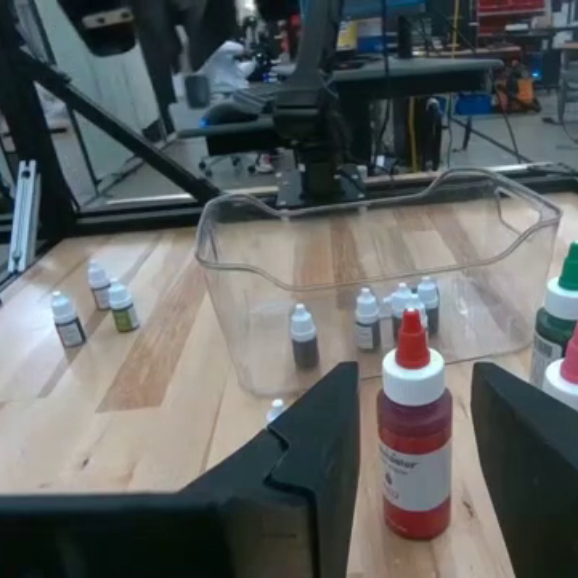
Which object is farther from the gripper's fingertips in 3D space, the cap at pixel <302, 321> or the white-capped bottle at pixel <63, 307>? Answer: The white-capped bottle.
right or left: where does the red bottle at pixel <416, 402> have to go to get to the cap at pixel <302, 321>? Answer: Left.
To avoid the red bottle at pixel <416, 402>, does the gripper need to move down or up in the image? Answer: Up.
